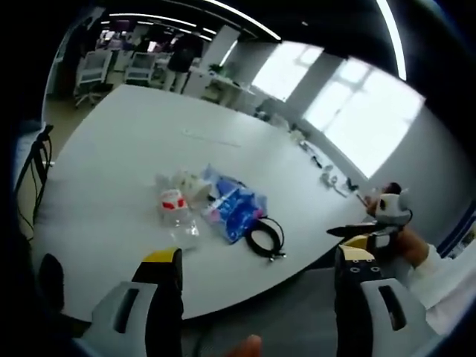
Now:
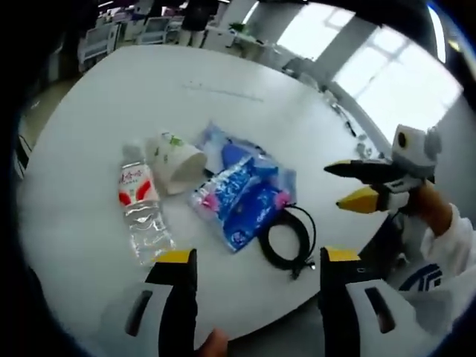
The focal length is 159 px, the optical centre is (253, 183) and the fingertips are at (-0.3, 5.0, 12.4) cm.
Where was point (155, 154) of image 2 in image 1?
[182, 183]
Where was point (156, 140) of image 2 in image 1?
[181, 175]
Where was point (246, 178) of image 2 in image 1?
[235, 200]
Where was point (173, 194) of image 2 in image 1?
[192, 209]
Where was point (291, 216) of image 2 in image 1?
[263, 224]
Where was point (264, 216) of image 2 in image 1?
[247, 223]
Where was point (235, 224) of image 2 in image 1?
[231, 228]
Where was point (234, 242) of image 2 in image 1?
[232, 237]
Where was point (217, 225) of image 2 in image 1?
[220, 228]
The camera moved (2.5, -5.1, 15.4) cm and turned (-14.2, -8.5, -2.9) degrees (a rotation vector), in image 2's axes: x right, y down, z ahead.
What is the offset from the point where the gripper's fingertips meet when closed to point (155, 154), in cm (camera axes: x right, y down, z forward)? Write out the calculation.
Same point in image 1: (182, 183)
Lens distortion: too large to triangulate
Estimated depth ≈ 17.9 cm
Right of the camera ≈ -13.0 cm
Down from the camera ≈ -3.9 cm
Offset = (right, down, depth) - fingertips = (-13.0, -3.9, 17.9) - (-0.3, 5.0, 12.4) = (-12.7, -8.9, 5.5) cm
Would closing now pinch that exact spot? no
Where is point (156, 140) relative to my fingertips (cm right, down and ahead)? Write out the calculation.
Same point in image 1: (181, 175)
Lens distortion: too large to triangulate
Estimated depth ≈ 18.5 cm
Right of the camera ≈ -13.5 cm
Down from the camera ≈ -6.0 cm
Offset = (right, down, depth) - fingertips = (-13.5, -6.0, 18.5) - (-0.3, 5.0, 12.4) = (-13.2, -11.0, 6.1) cm
Would closing now pinch that exact spot? no
